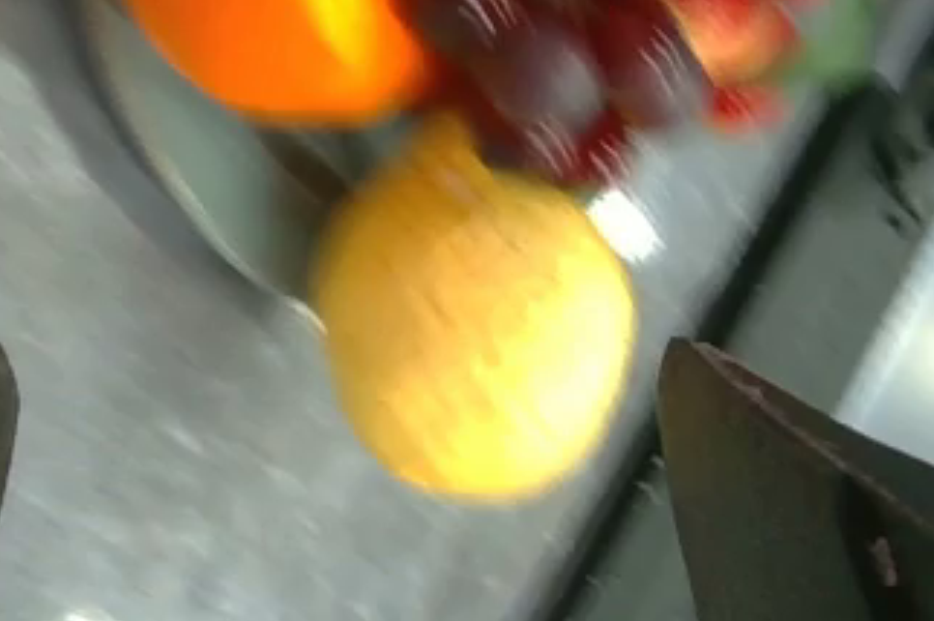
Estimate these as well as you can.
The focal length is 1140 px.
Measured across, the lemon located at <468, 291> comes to 8 centimeters.
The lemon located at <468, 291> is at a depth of 24 centimeters.
